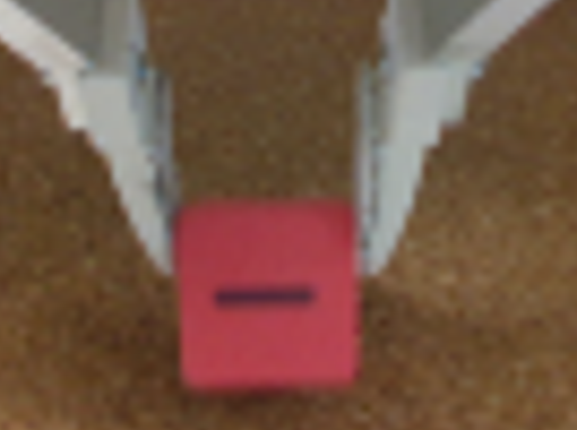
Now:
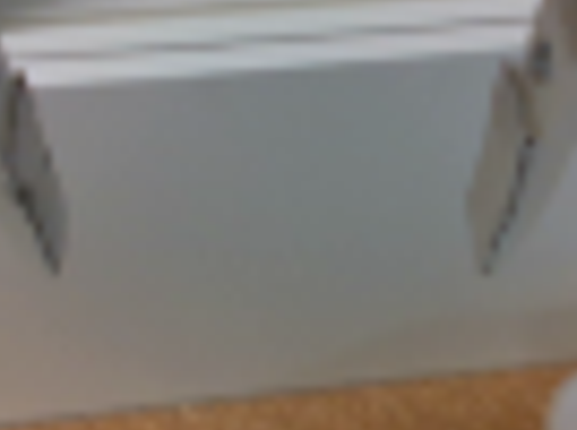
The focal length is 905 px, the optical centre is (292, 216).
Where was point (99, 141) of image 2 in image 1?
out of view
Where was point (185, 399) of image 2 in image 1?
out of view
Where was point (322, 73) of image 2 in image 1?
out of view
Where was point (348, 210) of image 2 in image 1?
out of view
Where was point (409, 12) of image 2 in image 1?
out of view
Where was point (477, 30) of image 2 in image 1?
out of view
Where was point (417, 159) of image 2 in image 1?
out of view
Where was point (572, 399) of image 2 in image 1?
out of view
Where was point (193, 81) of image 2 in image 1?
out of view
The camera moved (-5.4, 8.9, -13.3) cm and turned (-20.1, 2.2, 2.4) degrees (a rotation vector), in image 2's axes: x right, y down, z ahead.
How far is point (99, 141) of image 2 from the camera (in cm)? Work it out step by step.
Same point in image 1: out of view, so can't triangulate
Estimated depth ≈ 31.4 cm
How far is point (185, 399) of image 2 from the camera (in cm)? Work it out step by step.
Same point in image 1: out of view, so can't triangulate
Estimated depth ≈ 50.3 cm
